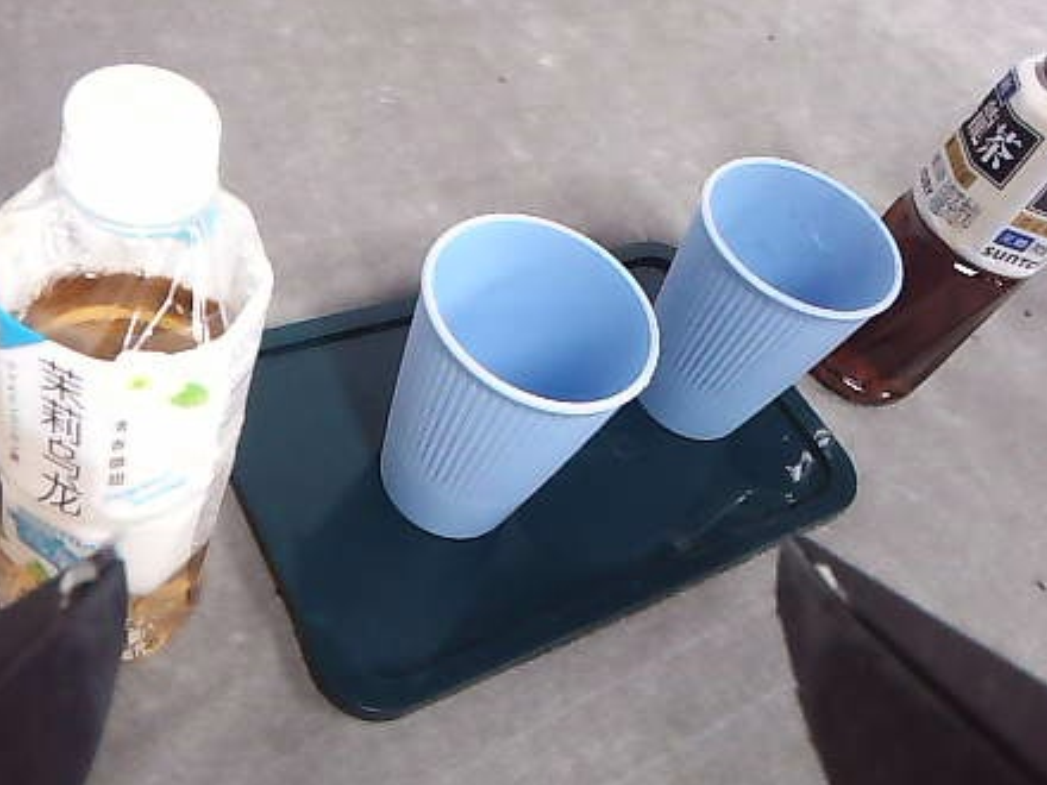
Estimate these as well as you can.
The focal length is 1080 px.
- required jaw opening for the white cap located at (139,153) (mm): 31
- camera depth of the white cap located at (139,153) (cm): 22.0
